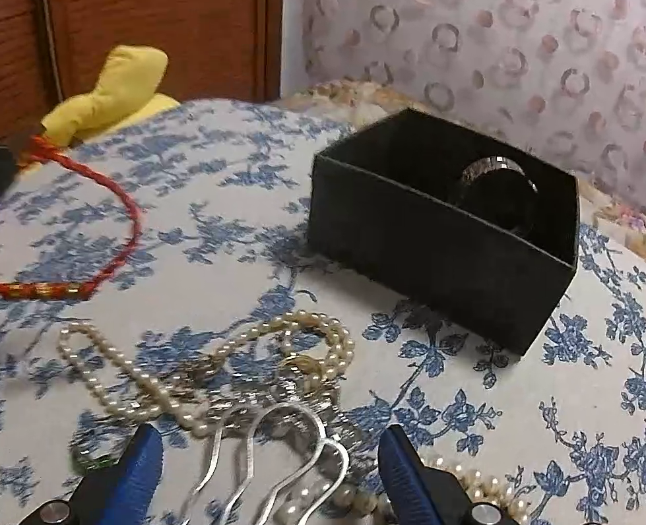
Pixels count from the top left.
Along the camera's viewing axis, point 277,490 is twelve centimetres out.
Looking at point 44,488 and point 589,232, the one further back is point 589,232.
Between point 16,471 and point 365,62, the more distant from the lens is point 365,62.
